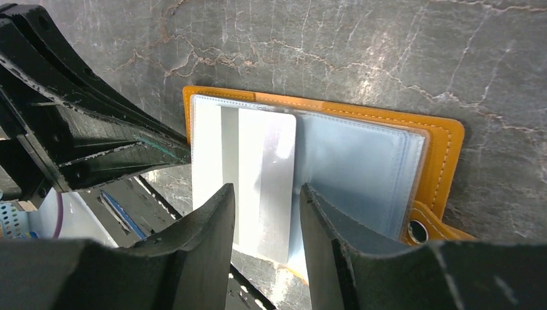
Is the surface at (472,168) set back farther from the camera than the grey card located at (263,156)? No.
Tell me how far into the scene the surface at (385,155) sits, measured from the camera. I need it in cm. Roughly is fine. 12cm.
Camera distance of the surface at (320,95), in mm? 139mm.
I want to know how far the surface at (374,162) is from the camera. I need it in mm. 124mm.
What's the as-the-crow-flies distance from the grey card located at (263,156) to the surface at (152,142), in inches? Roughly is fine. 3in.
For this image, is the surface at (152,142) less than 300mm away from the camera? Yes.
